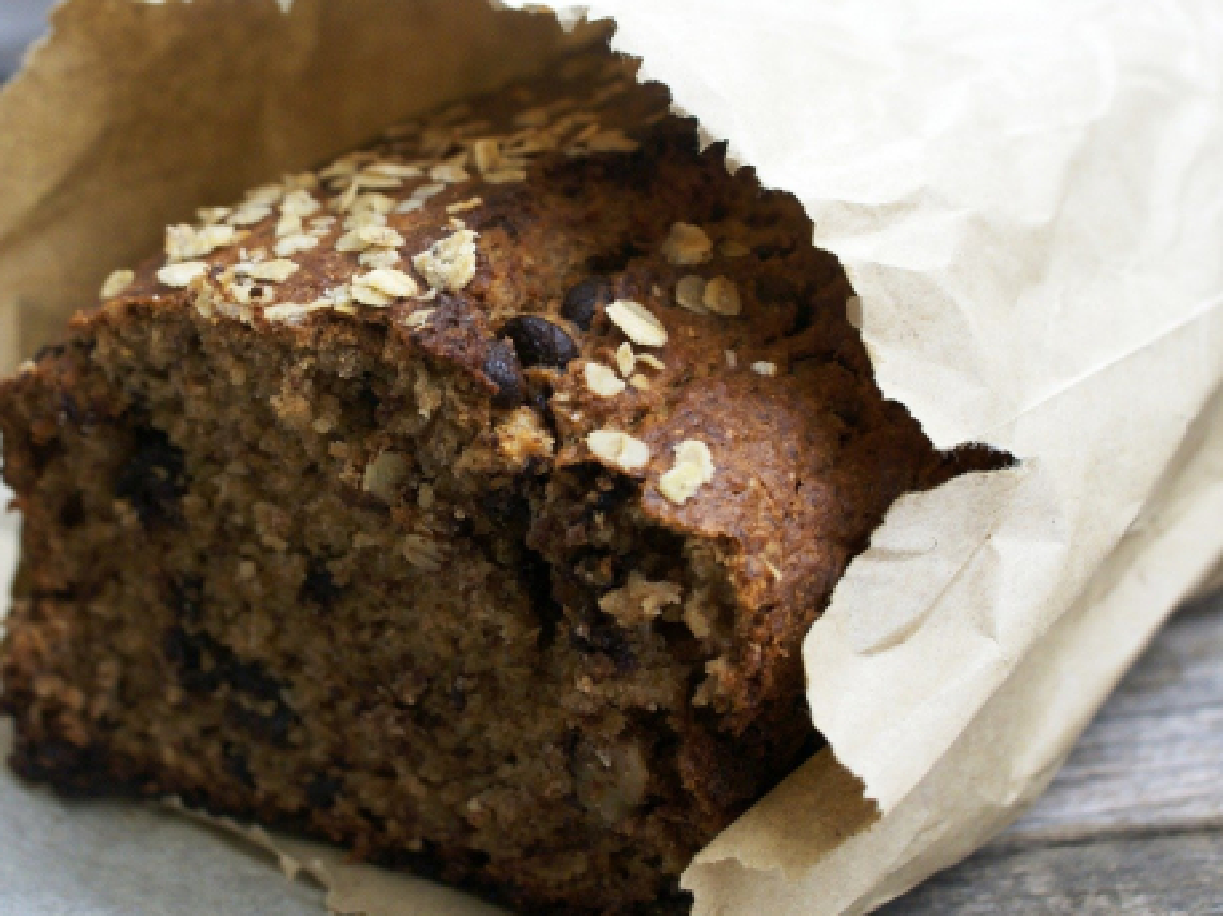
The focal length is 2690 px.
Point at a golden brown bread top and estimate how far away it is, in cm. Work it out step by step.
Position in the image: (580, 300)
Edges: (204, 212), (933, 452)
Size in the image = √((933 - 204)² + (452 - 212)²) = 767 px
Actual size ≈ 10.0 cm
Depth = focal length · actual size / size in the image = 2690 · 10.0 / 767 = 35.1 cm
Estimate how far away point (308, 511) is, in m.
0.35
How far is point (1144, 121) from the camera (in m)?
0.38
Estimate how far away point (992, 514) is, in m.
0.33
